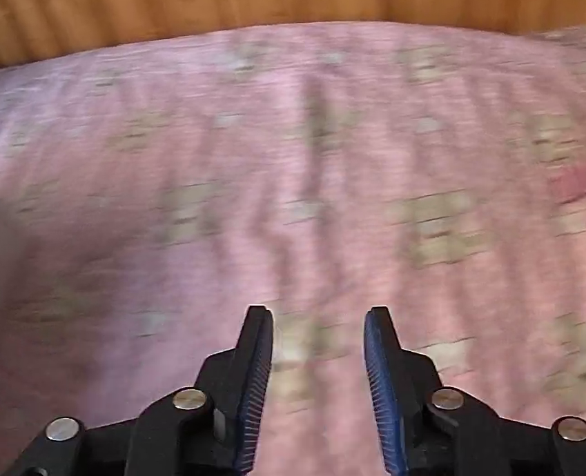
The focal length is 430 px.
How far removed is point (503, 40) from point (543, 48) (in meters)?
0.04

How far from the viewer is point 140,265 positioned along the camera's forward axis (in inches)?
11.20

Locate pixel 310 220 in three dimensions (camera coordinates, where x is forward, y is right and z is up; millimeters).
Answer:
(282, 11, 12)

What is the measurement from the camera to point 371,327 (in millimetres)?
113

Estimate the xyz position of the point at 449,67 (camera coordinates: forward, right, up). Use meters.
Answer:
(0.352, 0.145, 0.157)

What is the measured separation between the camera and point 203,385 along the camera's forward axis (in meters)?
0.09

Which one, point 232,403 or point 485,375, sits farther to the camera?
point 485,375

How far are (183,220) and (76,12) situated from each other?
1.312 feet

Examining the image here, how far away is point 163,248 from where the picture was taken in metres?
0.29

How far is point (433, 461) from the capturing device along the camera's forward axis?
68 mm

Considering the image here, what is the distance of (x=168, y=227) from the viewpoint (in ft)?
0.98

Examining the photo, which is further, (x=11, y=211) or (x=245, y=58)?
(x=245, y=58)

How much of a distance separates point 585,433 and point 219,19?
50.7cm

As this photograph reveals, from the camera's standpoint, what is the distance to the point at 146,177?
1.096 ft

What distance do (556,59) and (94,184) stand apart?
455 millimetres

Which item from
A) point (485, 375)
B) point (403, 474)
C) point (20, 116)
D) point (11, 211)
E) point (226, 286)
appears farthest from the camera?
point (20, 116)

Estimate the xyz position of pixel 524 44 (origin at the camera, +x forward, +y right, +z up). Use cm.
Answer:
(35.6, 23.6, 19.6)

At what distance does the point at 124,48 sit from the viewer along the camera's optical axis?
1.573 feet

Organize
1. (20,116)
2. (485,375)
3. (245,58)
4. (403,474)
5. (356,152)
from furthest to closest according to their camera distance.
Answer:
(20,116) > (245,58) > (356,152) > (485,375) > (403,474)

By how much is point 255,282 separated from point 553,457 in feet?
0.71

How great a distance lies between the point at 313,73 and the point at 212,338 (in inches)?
10.07

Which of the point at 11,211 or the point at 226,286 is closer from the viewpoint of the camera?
the point at 226,286

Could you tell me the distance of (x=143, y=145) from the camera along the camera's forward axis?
0.36 m
